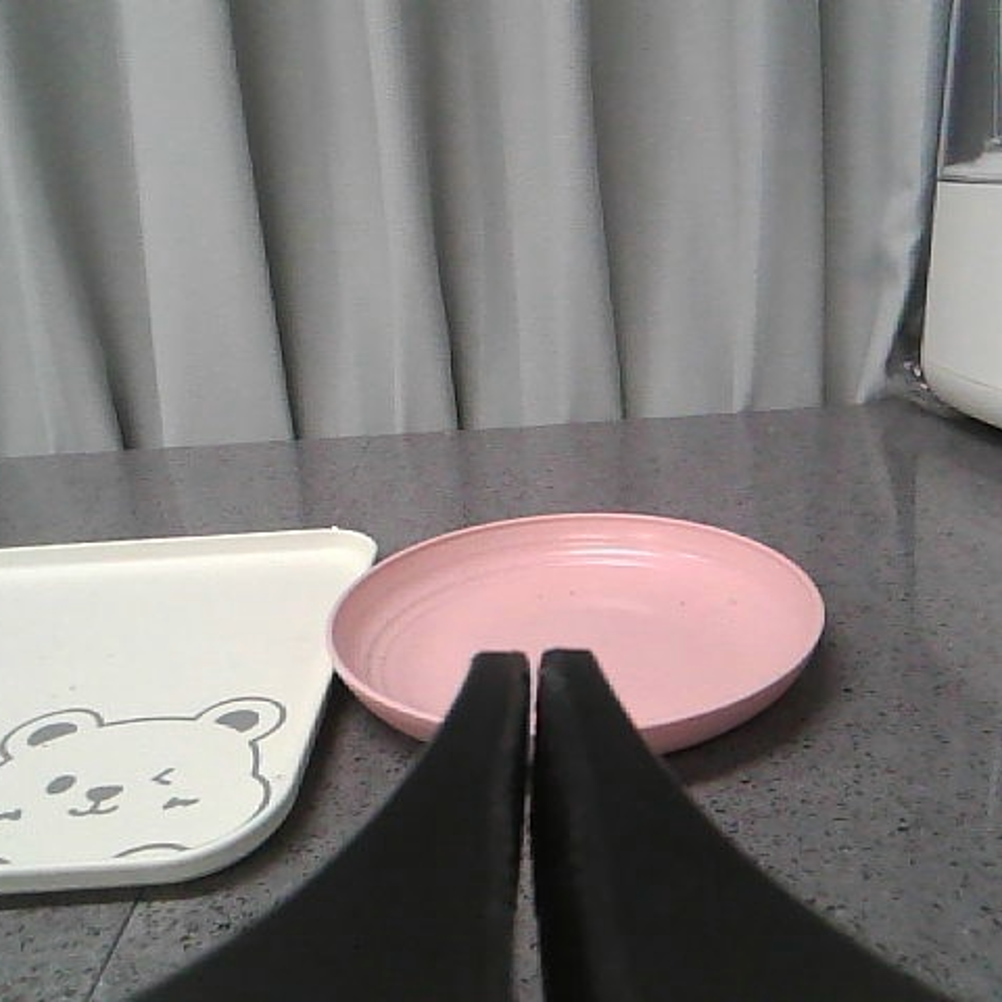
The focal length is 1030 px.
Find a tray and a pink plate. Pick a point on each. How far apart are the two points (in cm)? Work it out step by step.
Tray: at (92, 714), depth ≈ 40.3 cm
Pink plate: at (700, 621), depth ≈ 44.3 cm
Gap in the image plane ≈ 24.3 cm
Depth gap = 44.3 - 40.3 = 4.0 cm
Distance = √(gap in the image plane² + depth gap²) = √(24.3² + 4.0²) = 24.6 cm
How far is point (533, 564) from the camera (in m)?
0.497
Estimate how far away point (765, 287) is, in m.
0.771
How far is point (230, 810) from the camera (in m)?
0.338
